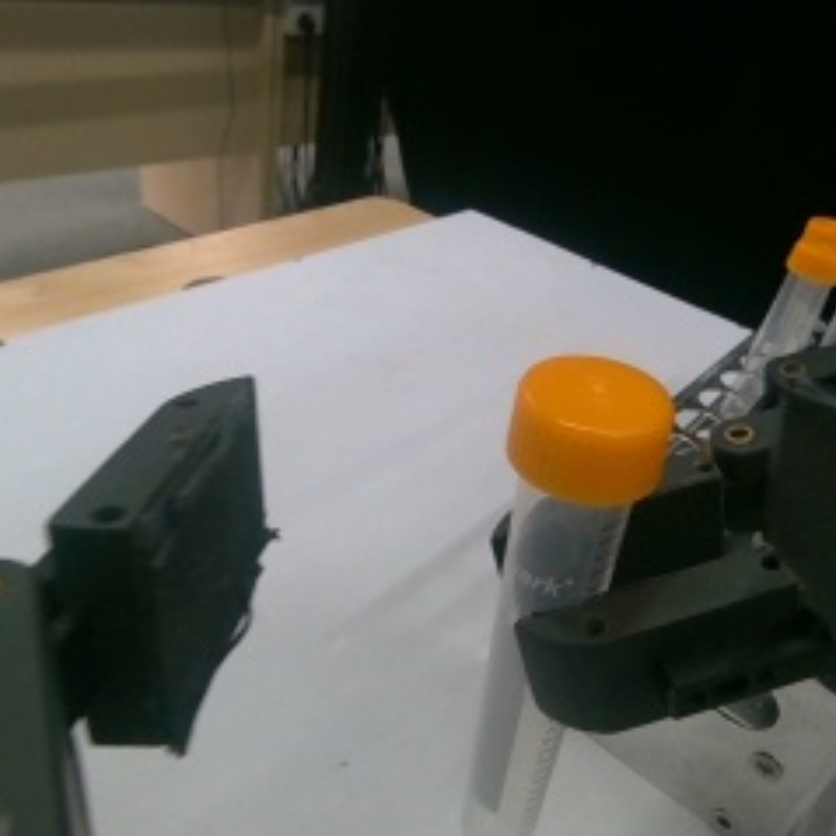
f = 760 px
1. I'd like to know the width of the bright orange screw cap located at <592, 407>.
19 mm
